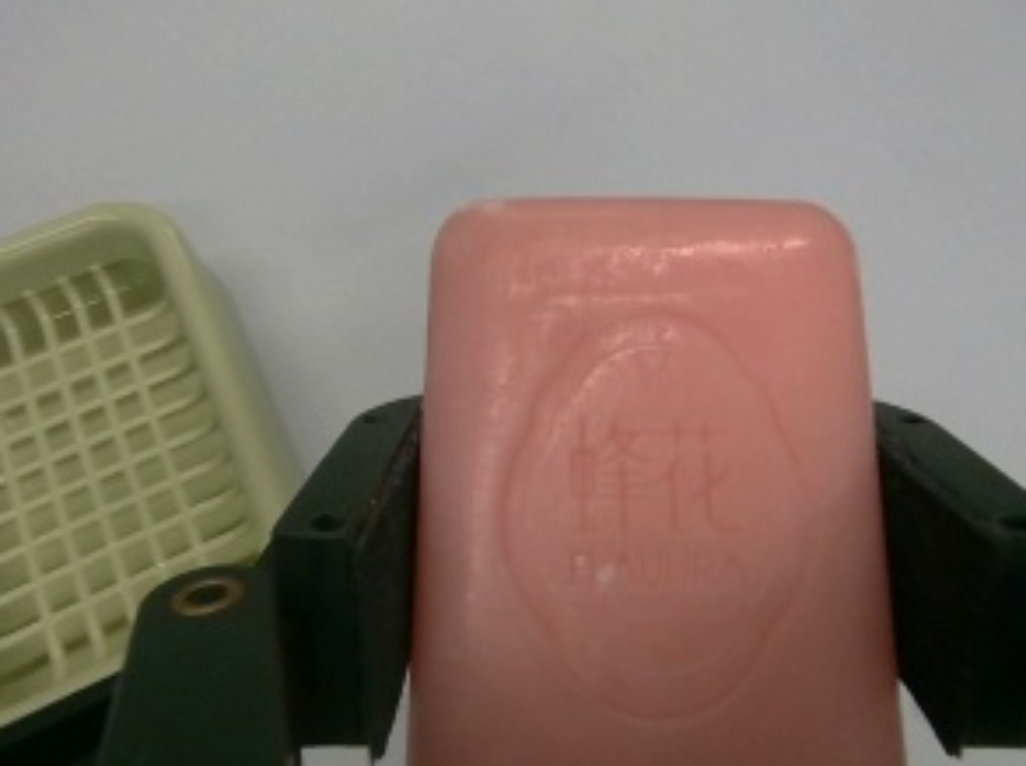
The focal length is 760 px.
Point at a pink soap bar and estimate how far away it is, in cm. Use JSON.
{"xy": [653, 683], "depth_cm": 7.5}
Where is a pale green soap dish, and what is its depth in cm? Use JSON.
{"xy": [71, 470], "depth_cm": 18.1}
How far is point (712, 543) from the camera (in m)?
0.077
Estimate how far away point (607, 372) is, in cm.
8.0
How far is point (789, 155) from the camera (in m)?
0.246
